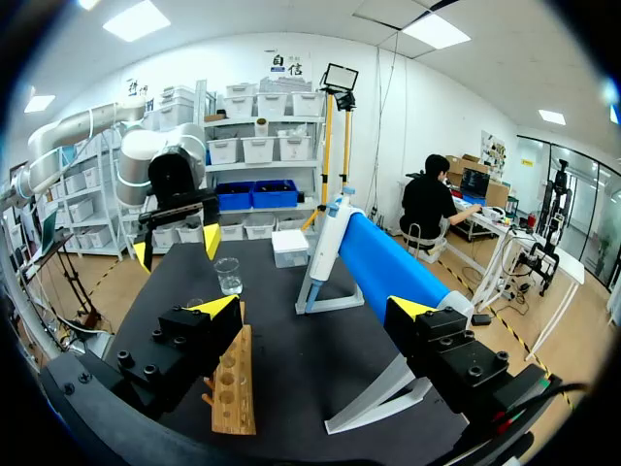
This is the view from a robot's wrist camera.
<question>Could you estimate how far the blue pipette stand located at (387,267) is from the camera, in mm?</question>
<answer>188 millimeters.</answer>
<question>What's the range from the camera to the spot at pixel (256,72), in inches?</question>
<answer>69.8 inches.</answer>
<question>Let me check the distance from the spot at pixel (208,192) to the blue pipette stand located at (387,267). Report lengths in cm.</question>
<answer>25.3 centimeters.</answer>
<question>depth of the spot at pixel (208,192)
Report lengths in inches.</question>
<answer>10.4 inches.</answer>
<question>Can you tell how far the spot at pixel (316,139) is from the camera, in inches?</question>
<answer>83.5 inches.</answer>
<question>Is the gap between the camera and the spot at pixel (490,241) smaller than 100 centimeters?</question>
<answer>No.</answer>
